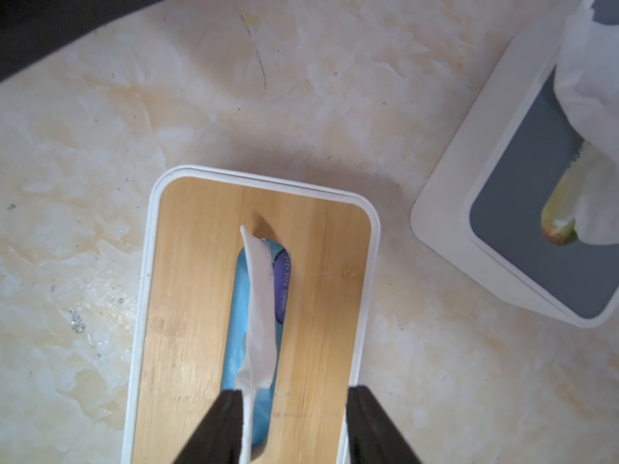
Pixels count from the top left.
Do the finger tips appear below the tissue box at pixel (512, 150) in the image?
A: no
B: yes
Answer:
B: yes
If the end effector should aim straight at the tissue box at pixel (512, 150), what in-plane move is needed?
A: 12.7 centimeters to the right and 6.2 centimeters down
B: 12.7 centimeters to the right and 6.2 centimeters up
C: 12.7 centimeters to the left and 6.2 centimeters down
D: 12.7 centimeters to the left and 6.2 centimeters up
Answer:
B: 12.7 centimeters to the right and 6.2 centimeters up
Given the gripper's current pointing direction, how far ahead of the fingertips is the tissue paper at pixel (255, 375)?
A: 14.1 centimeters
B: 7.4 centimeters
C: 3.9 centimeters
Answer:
C: 3.9 centimeters
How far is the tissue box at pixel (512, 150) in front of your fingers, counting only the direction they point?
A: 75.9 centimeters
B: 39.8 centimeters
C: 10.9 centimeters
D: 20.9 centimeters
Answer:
C: 10.9 centimeters
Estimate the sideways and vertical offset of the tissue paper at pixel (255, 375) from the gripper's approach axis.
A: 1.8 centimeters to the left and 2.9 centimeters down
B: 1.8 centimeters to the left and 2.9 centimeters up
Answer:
A: 1.8 centimeters to the left and 2.9 centimeters down
